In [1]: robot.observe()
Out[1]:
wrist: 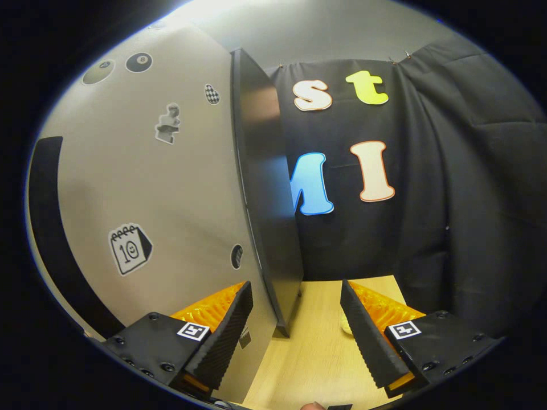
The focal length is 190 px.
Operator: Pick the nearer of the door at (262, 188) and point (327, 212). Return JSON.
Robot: {"estimate": "door at (262, 188)"}
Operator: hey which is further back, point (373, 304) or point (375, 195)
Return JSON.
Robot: {"estimate": "point (375, 195)"}
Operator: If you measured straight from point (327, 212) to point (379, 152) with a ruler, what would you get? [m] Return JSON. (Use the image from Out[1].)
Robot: {"estimate_m": 0.398}
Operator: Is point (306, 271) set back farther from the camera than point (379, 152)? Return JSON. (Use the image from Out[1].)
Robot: {"estimate": true}
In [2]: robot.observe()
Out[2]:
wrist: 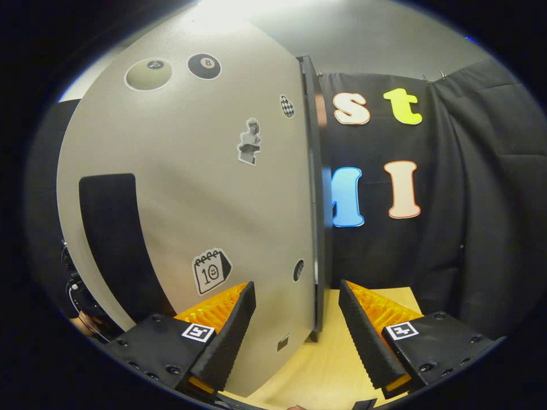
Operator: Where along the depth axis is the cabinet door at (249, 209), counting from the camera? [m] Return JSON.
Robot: {"estimate_m": 0.207}
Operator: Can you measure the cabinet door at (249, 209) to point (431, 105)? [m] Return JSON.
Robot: {"estimate_m": 1.107}
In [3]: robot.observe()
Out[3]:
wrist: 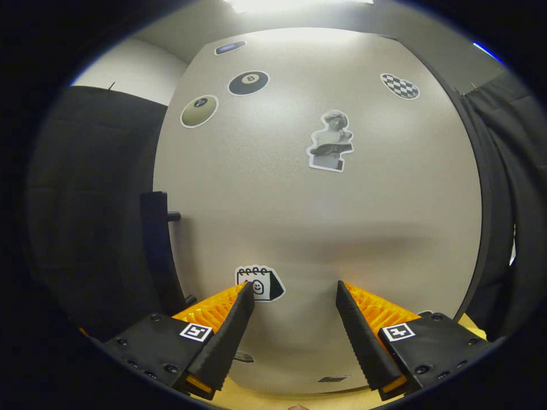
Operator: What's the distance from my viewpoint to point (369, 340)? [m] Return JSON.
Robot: {"estimate_m": 0.053}
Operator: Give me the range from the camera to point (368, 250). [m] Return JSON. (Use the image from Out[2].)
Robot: {"estimate_m": 0.768}
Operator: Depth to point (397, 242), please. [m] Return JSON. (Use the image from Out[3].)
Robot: {"estimate_m": 0.122}
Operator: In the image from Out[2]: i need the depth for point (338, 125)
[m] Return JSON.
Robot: {"estimate_m": 0.767}
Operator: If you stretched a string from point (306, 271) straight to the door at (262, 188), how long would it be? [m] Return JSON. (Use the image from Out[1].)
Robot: {"estimate_m": 0.687}
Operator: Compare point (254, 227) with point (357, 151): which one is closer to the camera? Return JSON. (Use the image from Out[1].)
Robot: {"estimate": "point (254, 227)"}
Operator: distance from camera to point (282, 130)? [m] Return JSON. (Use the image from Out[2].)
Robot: {"estimate_m": 0.251}
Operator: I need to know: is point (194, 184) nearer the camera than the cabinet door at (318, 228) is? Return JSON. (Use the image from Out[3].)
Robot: {"estimate": false}
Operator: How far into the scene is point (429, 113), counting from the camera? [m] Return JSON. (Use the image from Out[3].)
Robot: {"estimate_m": 0.121}
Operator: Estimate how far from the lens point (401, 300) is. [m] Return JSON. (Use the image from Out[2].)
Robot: {"estimate_m": 0.527}
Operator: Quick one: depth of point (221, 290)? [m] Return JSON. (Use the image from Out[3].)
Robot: {"estimate_m": 0.144}
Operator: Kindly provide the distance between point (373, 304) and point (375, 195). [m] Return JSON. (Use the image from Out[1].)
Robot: {"estimate_m": 0.755}
